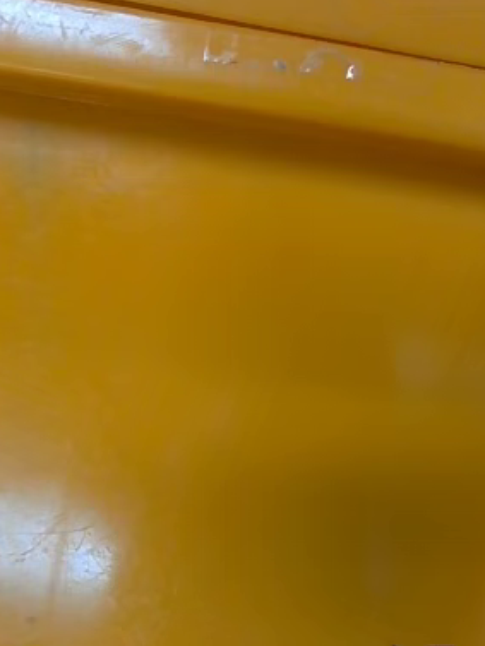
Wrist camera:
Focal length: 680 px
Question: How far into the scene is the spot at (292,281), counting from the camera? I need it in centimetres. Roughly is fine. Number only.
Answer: 22

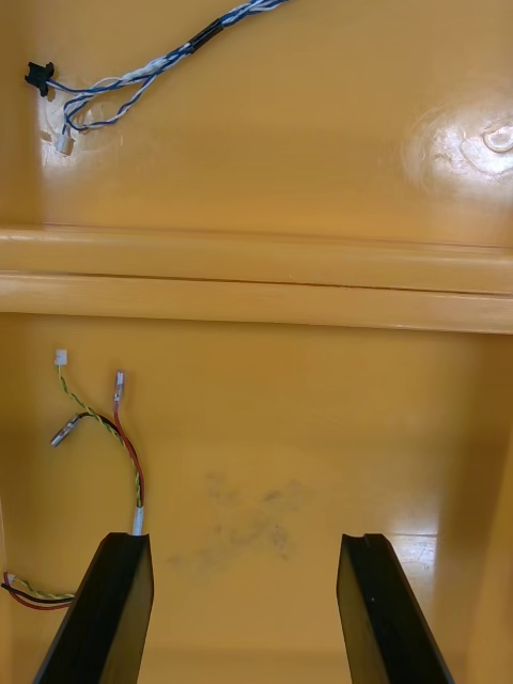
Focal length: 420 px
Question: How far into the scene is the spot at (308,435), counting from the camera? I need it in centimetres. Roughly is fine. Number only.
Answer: 24

